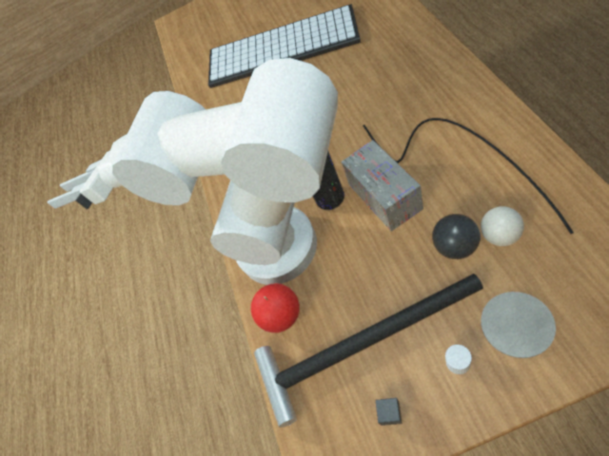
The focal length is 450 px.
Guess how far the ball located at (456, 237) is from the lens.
618mm

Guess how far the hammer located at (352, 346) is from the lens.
622mm

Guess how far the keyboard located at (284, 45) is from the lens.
1019mm

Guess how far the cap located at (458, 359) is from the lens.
570mm

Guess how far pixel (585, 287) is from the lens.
597mm

